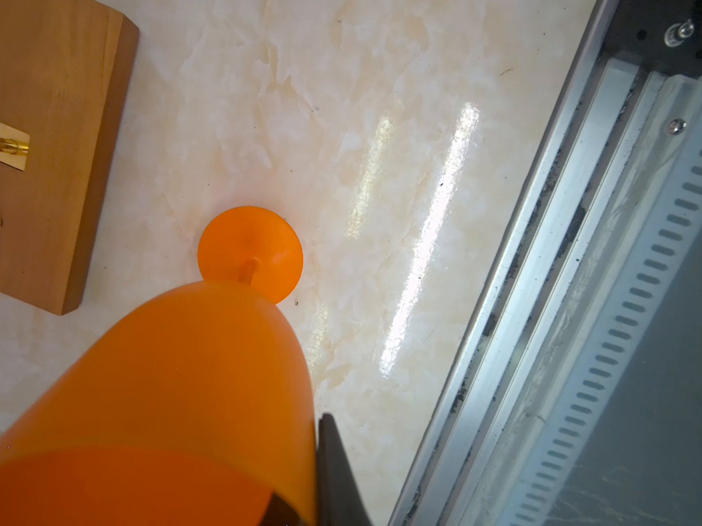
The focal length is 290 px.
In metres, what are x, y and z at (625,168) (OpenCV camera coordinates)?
(0.196, -0.064, 0.242)

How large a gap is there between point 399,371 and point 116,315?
247 millimetres

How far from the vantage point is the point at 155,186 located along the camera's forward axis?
213 mm

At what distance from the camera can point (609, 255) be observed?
0.831 feet

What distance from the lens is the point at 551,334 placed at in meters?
0.262

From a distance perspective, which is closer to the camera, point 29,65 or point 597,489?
point 29,65

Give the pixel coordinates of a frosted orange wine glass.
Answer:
[184, 387]

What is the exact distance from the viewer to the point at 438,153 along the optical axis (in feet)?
0.753

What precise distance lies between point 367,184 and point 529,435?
245 mm

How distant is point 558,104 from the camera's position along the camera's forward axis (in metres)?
0.235

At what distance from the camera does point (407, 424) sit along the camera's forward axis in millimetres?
270

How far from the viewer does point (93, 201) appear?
0.201 m

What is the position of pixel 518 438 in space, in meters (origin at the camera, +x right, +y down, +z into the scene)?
(0.142, 0.142, 0.277)

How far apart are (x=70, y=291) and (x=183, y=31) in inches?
8.09

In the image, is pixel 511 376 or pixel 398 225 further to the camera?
pixel 511 376

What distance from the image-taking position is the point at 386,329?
252 mm

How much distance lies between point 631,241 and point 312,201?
243mm

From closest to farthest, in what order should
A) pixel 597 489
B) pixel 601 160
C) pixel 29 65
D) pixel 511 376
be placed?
pixel 29 65
pixel 601 160
pixel 511 376
pixel 597 489
